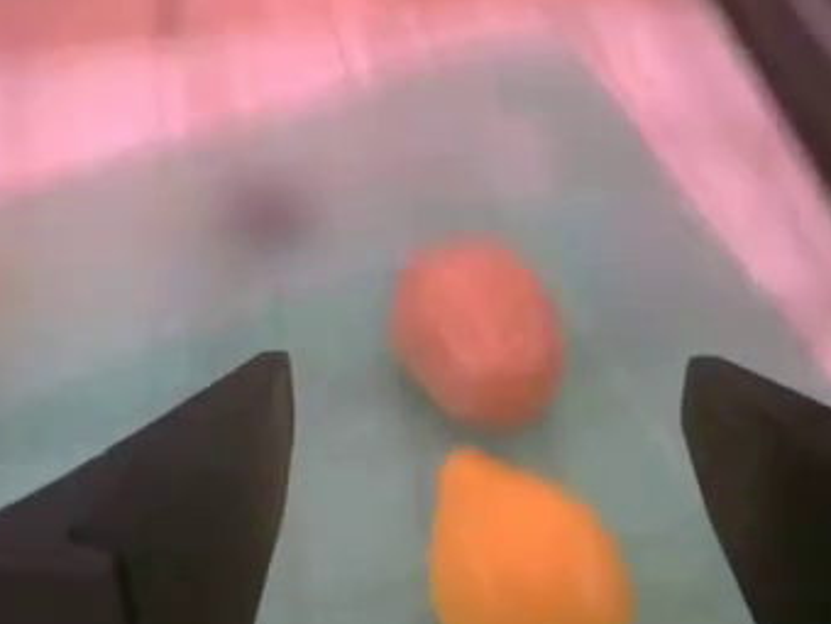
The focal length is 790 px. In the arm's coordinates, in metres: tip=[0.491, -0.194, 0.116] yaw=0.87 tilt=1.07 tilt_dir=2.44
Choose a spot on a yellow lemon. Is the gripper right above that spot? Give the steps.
Yellow lemon: pixel (534, 578)
Where the gripper would land: (446, 604)
Offset right in the picture ≈ 0.018 m
Offset up in the picture ≈ 0.002 m
Picture right, in the arm's axes = (cos(yaw), sin(yaw)) = (cos(0.87), sin(0.87)) = (0.645, 0.764)
Picture up, in the arm's axes = (-sin(yaw), cos(yaw)) = (-0.764, 0.645)
Move = offset right · picture right + offset up · picture up = 0.018 · (0.645, 0.764) + 0.002 · (-0.764, 0.645) = (0.010, 0.015) m
New position = tip + move = (0.491, -0.194) + (0.010, 0.015) = (0.501, -0.179) m
Length of the move = √(0.010² + 0.015²) = 0.018 m
Lined up (within 0.02 m)? 0.018 < 0.02, so yes
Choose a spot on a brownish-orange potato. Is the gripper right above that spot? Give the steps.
Brownish-orange potato: pixel (477, 329)
Where the gripper would land: (446, 604)
Offset right in the picture ≈ 0.009 m
Offset up in the picture ≈ 0.065 m
Picture right, in the arm's axes = (cos(yaw), sin(yaw)) = (cos(0.87), sin(0.87)) = (0.645, 0.764)
Picture up, in the arm's axes = (-sin(yaw), cos(yaw)) = (-0.764, 0.645)
Move = offset right · picture right + offset up · picture up = 0.009 · (0.645, 0.764) + 0.065 · (-0.764, 0.645) = (-0.044, 0.049) m
New position = tip + move = (0.491, -0.194) + (-0.044, 0.049) = (0.447, -0.145) m
Length of the move = √((-0.044)² + 0.049²) = 0.066 m
Lined up (within 0.02 m)? 0.066 ≥ 0.02, so no
